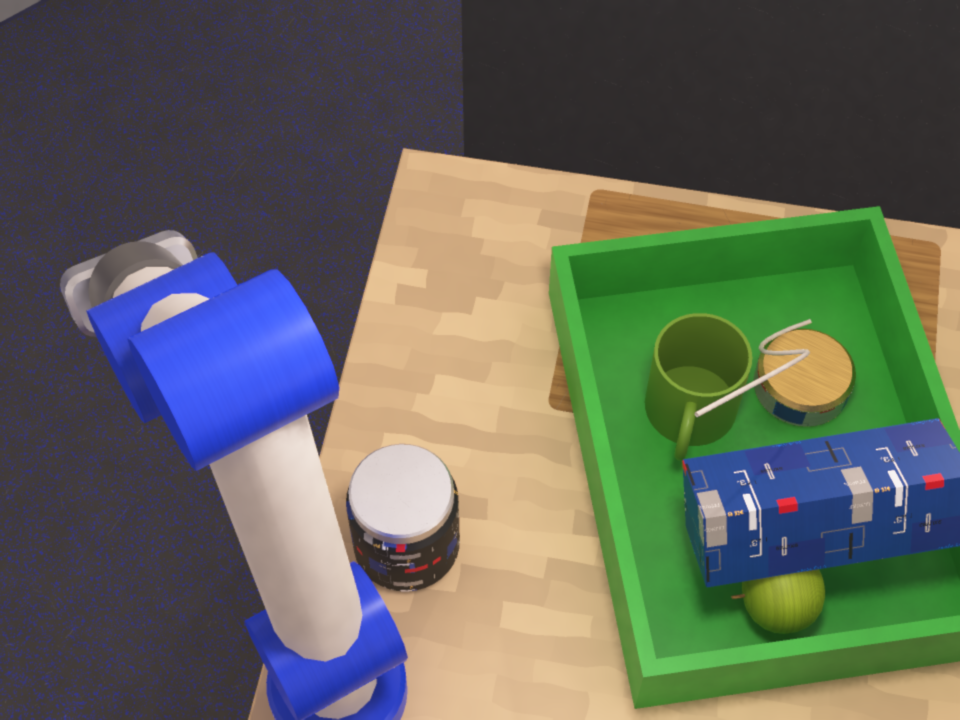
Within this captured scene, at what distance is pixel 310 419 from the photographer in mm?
2316

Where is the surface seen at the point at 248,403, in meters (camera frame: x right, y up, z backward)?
(-0.125, -0.024, -0.809)

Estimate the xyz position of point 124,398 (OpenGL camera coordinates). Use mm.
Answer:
(-555, -60, -2336)

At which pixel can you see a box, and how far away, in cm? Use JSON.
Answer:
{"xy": [823, 502], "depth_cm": 112.5}

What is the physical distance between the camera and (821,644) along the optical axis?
1.134 metres

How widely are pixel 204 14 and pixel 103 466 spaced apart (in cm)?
93.6

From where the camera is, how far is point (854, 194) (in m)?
1.954

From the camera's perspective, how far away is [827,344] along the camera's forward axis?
131.6 centimetres

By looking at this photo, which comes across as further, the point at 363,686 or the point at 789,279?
the point at 789,279

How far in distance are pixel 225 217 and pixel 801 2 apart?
1.157 meters

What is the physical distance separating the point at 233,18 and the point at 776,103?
1.268 m

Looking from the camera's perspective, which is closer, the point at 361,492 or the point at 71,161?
the point at 361,492

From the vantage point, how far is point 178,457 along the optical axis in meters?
2.282

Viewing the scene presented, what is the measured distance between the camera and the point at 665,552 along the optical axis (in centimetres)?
125.2

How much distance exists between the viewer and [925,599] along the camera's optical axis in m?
1.230

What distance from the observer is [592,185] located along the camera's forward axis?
145.6 centimetres

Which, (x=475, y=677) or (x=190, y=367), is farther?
(x=475, y=677)

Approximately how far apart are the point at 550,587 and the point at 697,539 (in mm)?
141
